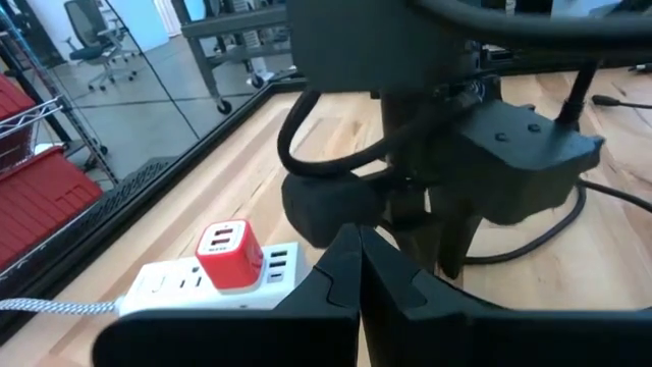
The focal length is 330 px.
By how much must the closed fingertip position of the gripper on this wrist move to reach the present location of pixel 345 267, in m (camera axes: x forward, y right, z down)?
(-0.035, -0.006, -0.001)

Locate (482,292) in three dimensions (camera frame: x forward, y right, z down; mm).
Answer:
(230, 108, 74)

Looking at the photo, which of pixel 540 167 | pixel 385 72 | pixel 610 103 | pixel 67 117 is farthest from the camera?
pixel 67 117

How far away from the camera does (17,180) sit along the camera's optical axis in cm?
100.6

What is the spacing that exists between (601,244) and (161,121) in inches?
125.58

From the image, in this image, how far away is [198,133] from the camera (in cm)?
247.1

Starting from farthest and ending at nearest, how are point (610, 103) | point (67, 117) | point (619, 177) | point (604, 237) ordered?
point (67, 117) → point (610, 103) → point (619, 177) → point (604, 237)

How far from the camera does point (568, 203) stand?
279mm

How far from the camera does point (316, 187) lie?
0.169m

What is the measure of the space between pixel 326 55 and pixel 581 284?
23.0cm

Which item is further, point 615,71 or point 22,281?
point 615,71

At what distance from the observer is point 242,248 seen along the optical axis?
0.212 m

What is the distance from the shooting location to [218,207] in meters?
0.379

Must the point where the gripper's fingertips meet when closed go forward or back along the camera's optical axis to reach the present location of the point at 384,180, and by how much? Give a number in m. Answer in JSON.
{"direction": "forward", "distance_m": 0.070}

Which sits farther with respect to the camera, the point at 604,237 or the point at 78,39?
the point at 78,39

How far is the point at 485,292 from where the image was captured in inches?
9.02

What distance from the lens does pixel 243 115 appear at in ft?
1.892

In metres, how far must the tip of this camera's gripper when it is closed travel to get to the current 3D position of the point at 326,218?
0.060

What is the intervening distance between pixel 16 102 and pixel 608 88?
1340mm

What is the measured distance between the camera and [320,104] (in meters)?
0.570

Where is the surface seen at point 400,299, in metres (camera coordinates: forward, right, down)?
(0.063, 0.014, 0.021)

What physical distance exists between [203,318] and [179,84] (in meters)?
4.029

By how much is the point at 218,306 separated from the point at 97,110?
4.311 metres

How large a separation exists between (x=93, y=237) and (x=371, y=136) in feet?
1.134

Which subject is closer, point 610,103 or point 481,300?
point 481,300

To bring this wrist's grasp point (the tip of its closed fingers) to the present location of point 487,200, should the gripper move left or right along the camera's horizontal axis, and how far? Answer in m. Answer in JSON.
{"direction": "right", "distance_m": 0.063}

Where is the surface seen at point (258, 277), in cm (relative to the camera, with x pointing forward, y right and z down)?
(22.6, -4.8, 6.2)
